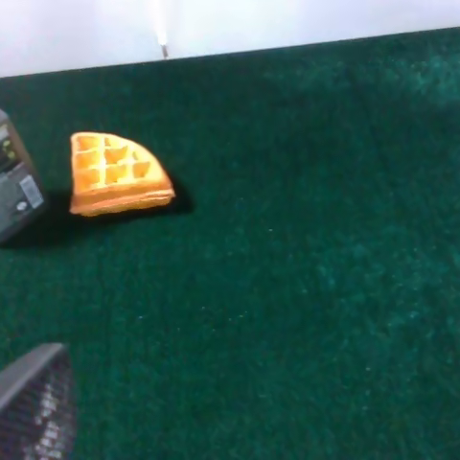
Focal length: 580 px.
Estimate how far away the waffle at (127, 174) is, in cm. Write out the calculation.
Physical size ≈ 7.8 cm
Opposite edges: (73, 174), (167, 175)
Size in the image = √((167 − 73)² + (175 − 174)²) = 94 px
Distance from the camera = focal length × physical size ÷ size in the image = 580 × 7.8 ÷ 94 = 48.1 cm
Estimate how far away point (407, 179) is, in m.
0.523
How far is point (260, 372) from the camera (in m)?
0.408
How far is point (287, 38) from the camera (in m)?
0.669
